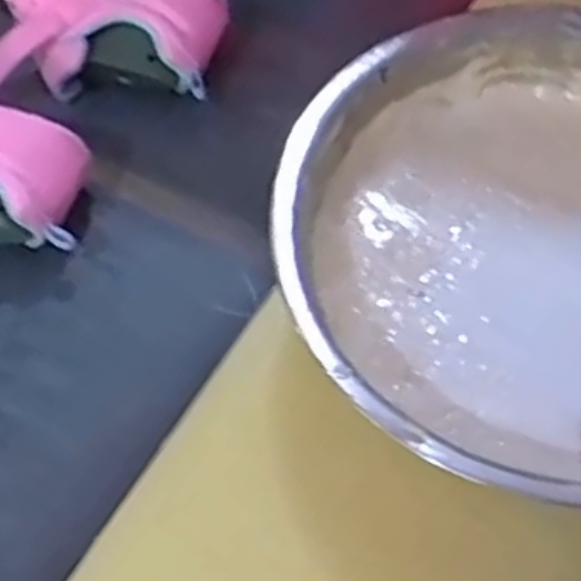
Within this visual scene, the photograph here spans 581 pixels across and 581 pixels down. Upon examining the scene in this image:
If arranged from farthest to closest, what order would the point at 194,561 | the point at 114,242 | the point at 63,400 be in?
1. the point at 114,242
2. the point at 63,400
3. the point at 194,561

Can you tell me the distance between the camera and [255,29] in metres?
0.896

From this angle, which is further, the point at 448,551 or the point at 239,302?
the point at 239,302

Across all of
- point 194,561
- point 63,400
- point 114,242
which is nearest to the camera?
point 194,561

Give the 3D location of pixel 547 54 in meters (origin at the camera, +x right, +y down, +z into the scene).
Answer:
(0.172, -0.157, 0.643)

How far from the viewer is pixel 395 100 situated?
62.9cm

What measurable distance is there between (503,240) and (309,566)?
242 millimetres

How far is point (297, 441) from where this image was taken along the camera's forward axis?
0.567 meters

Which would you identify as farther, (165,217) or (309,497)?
(165,217)

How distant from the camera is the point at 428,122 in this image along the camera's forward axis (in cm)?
63.8

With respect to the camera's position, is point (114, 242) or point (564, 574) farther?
point (114, 242)

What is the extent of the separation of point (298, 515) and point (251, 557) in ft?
0.121

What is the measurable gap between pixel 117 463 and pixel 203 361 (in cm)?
9.0

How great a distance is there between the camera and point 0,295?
0.708 metres

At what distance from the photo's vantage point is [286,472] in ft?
1.822

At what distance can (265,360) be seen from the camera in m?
0.569

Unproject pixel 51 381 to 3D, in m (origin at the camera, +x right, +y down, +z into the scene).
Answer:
(-0.160, 0.062, 0.660)

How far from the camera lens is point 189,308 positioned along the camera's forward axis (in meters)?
0.679

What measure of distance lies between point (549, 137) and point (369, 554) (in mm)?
313

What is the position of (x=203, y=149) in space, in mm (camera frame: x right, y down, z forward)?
(-67, -109, 776)

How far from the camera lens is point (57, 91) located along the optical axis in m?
0.797

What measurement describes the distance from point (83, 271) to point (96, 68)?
0.615 ft

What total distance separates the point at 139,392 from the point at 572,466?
29.1 centimetres
